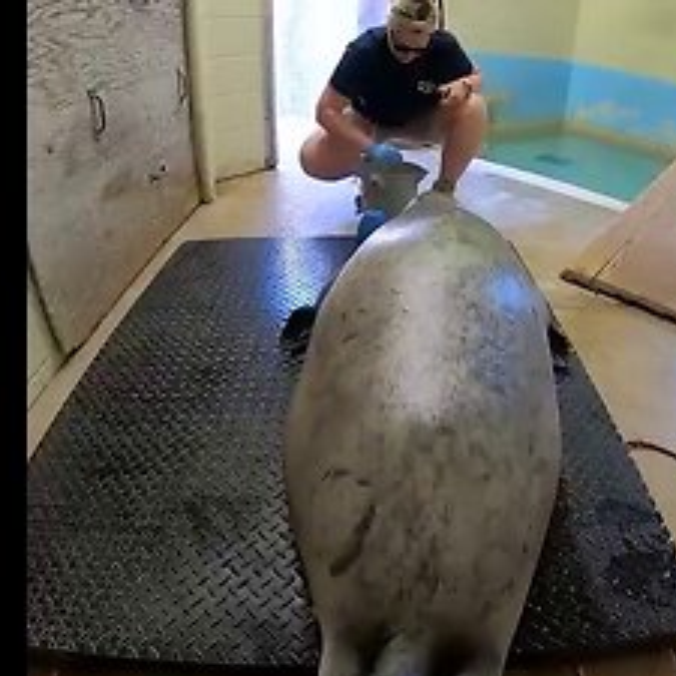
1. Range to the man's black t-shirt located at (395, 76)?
around 15.0 ft
